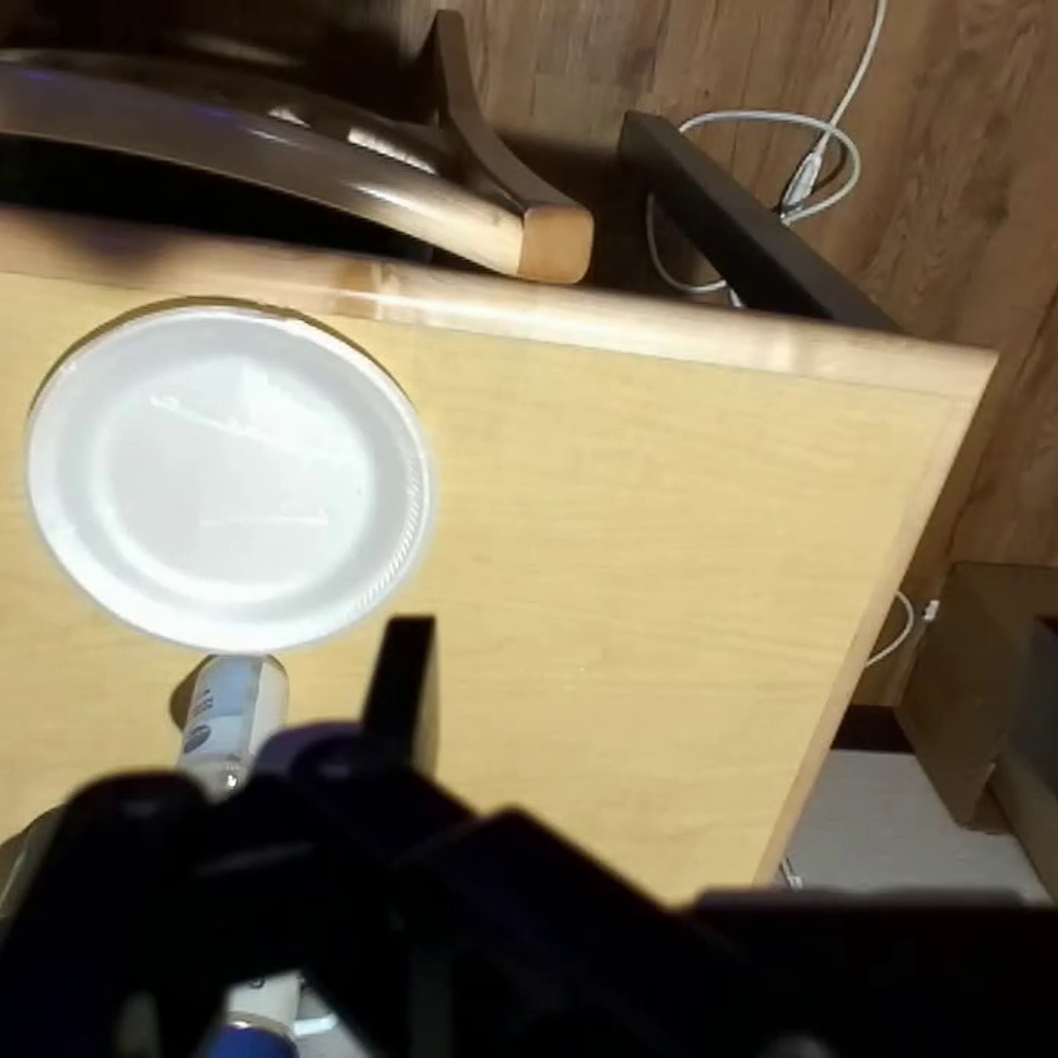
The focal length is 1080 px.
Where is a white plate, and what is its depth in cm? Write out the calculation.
Location: (231, 497)
Endpoints: (27, 479), (431, 479)
Apparent span = 431 − 27 = 404 px
Real span ≈ 21.9 cm
Distance = focal length × real span ÷ apparent span = 1080 × 21.9 ÷ 404 = 58.5 cm
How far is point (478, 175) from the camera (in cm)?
55.7
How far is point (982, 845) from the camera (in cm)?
168.9
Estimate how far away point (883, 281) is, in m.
1.470
